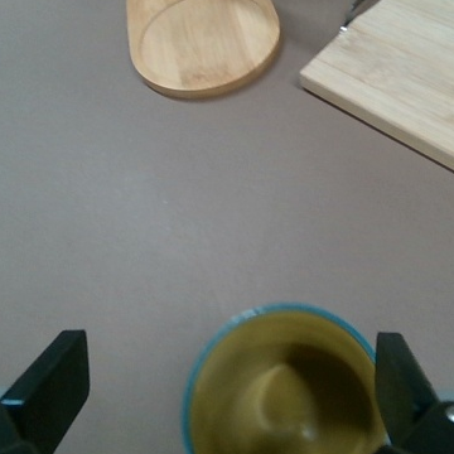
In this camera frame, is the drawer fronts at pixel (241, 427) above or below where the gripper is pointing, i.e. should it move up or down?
I don't see any drawer fronts in this image.
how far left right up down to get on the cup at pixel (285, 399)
You'd go 2.3 cm to the right and 7.3 cm down.
